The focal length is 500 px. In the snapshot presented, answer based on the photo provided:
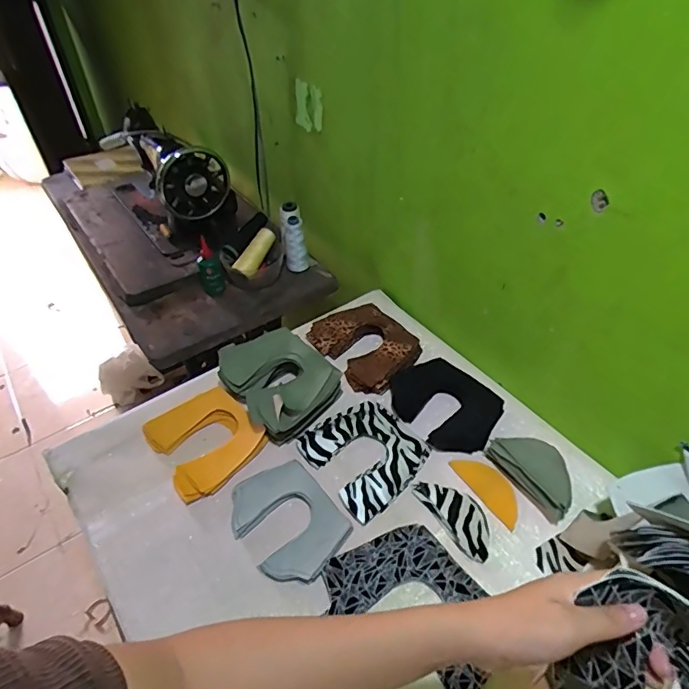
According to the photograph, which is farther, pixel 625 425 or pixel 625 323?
pixel 625 425

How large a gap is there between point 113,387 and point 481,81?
1.490 metres

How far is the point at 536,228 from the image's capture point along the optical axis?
0.607m

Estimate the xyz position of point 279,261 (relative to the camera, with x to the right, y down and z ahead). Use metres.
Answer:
(-0.128, -0.164, 0.985)

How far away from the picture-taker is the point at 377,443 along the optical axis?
707 millimetres

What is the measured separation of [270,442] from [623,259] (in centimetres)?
50.1

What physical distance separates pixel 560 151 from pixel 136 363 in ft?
4.770

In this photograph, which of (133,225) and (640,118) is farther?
(133,225)

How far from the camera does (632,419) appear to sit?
618 mm

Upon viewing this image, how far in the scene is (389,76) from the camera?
0.722 m

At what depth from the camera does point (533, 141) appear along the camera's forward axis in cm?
56.6

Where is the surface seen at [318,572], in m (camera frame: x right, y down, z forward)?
(-0.030, 0.264, 0.579)

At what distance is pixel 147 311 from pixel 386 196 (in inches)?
19.76

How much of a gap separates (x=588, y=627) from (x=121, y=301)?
90.5 centimetres

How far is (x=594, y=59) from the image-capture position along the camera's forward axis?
474mm

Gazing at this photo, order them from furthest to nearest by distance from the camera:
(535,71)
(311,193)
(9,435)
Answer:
1. (9,435)
2. (311,193)
3. (535,71)

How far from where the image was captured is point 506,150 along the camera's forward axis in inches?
23.50

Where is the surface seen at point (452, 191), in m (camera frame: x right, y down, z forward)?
(0.149, -0.211, 0.692)

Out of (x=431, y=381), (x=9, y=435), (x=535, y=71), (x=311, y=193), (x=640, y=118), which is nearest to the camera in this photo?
(x=640, y=118)

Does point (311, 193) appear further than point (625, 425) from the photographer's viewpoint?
Yes

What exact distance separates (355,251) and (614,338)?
512mm

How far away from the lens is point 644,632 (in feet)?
1.072

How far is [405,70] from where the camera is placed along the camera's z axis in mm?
685
